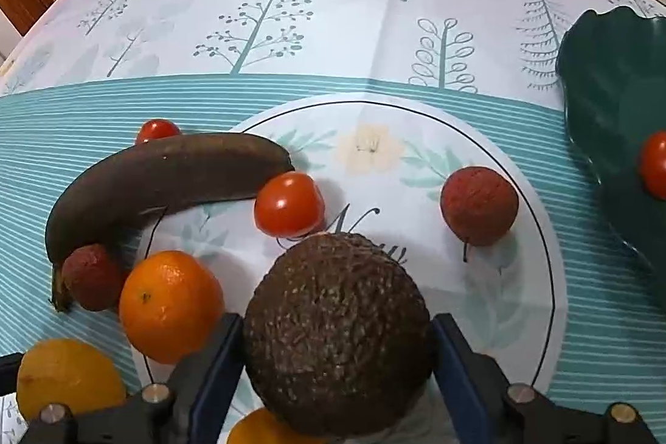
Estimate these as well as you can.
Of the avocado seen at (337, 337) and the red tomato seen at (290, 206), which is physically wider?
The avocado
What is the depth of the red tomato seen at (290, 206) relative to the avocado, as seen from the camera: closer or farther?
Farther
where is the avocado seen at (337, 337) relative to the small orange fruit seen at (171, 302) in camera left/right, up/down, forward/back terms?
Right by 6.0 centimeters / down by 0.0 centimeters / back by 3.2 centimeters
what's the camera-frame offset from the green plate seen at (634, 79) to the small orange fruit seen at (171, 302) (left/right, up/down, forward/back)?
Left by 25.1 centimeters / down by 12.1 centimeters / back by 4.7 centimeters
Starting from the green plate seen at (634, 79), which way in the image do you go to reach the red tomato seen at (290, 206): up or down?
Down
